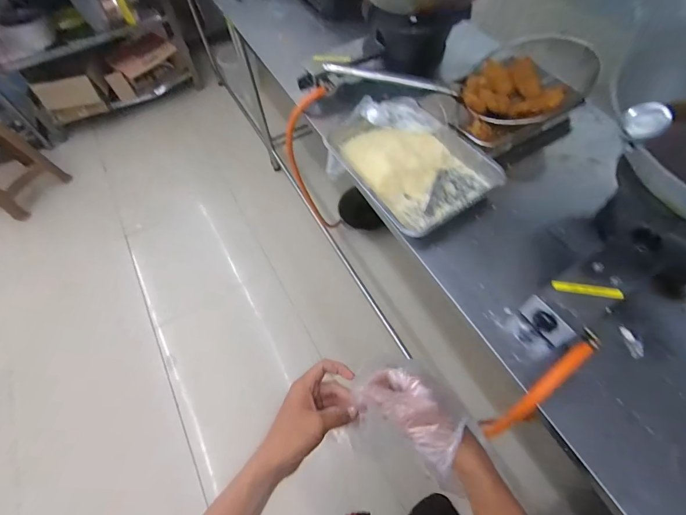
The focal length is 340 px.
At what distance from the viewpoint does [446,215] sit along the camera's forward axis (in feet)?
2.526

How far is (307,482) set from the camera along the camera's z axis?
1.519 meters

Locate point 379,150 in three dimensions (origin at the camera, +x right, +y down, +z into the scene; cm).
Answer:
(9.6, -27.8, 89.3)

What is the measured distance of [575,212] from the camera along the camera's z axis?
2.781 feet

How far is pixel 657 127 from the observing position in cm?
46.5

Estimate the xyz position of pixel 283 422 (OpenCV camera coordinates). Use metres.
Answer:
(-0.069, 0.189, 0.392)

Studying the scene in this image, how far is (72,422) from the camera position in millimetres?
1670

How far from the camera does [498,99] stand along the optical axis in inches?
36.89

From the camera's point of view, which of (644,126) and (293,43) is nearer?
(644,126)

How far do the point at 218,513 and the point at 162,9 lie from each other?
2835mm

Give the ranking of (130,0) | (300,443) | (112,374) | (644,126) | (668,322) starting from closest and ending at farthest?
(300,443) < (644,126) < (668,322) < (112,374) < (130,0)

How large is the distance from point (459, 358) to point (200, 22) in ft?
8.704

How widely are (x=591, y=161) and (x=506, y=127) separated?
0.777ft

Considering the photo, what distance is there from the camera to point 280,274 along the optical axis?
193.6 centimetres

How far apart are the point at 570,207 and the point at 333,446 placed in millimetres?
1352

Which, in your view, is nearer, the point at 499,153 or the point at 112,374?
the point at 499,153

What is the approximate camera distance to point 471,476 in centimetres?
36.5

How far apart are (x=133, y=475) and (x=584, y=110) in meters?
2.430

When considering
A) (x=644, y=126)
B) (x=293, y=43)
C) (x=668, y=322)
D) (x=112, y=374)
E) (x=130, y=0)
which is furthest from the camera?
(x=130, y=0)

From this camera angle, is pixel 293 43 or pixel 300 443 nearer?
pixel 300 443

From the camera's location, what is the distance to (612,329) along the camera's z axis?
681mm

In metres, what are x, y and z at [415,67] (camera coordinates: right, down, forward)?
(0.228, -0.598, 1.075)

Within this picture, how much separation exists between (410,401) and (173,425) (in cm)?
191.1
